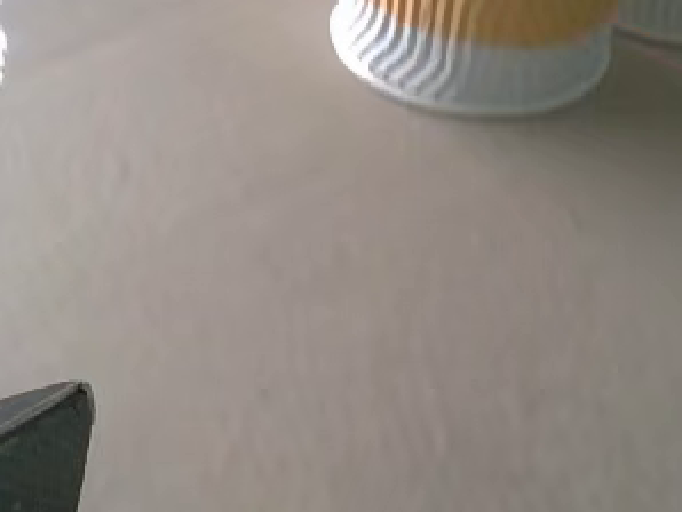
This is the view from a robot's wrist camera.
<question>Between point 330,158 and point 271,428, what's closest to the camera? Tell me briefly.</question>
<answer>Weighing point 330,158 against point 271,428 for camera distance, the nearer is point 271,428.</answer>
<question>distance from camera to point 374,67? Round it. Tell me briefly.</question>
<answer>Seen from the camera, point 374,67 lies at a depth of 9 inches.</answer>
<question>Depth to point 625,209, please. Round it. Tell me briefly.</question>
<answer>In this image, the depth of point 625,209 is roughly 8 inches.</answer>
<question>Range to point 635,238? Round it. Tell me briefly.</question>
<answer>Measured from the camera, point 635,238 is 8 inches away.</answer>
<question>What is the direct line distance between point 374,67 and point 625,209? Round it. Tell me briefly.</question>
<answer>The real-world distance between point 374,67 and point 625,209 is approximately 3 inches.</answer>
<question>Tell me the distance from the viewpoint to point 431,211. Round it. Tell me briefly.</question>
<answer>From the lens, point 431,211 is about 8 inches away.</answer>
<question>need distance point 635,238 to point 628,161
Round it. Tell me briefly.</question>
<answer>As the crow flies, point 635,238 to point 628,161 is 1 inch.</answer>
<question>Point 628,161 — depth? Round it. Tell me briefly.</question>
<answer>Along the camera's viewing axis, point 628,161 is 8 inches out.</answer>
